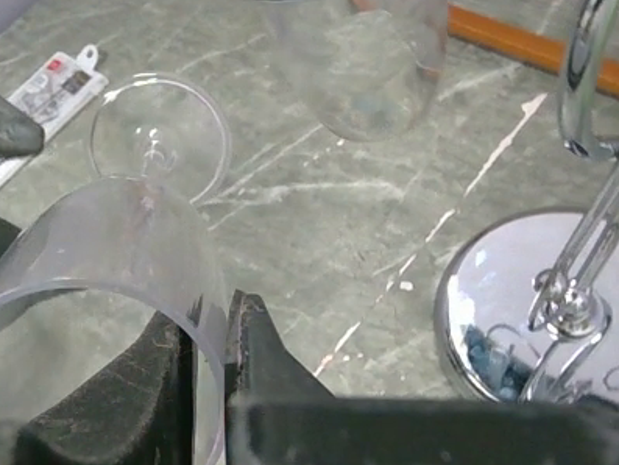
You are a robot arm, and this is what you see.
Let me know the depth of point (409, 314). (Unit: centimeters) about 42.7 centimeters
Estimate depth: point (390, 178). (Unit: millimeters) about 482 millimeters
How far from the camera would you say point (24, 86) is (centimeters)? about 61.7 centimeters
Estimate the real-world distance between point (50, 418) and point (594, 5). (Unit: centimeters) about 16.1 centimeters
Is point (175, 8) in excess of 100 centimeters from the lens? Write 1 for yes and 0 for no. 0
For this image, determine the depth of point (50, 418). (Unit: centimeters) about 7.8 centimeters
